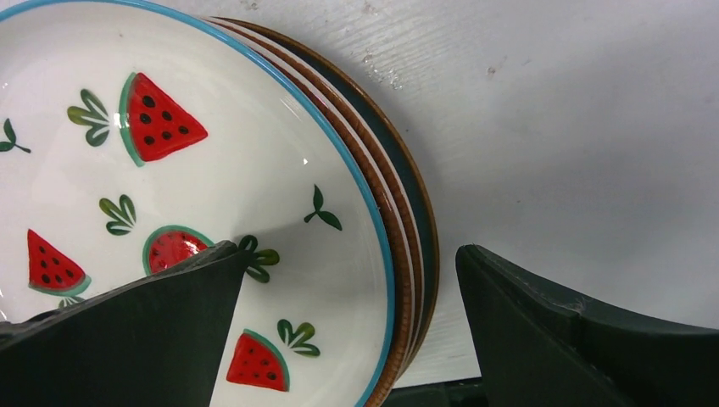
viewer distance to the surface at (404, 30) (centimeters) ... 16
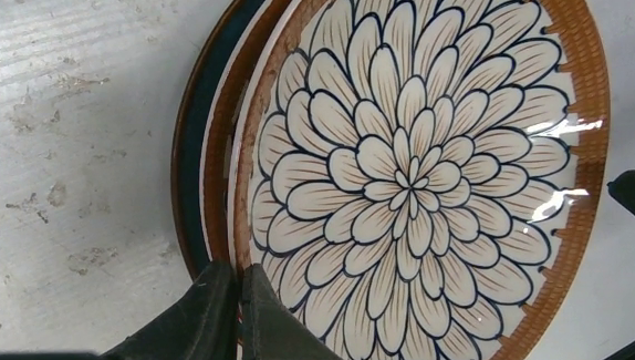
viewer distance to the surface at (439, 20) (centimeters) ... 21
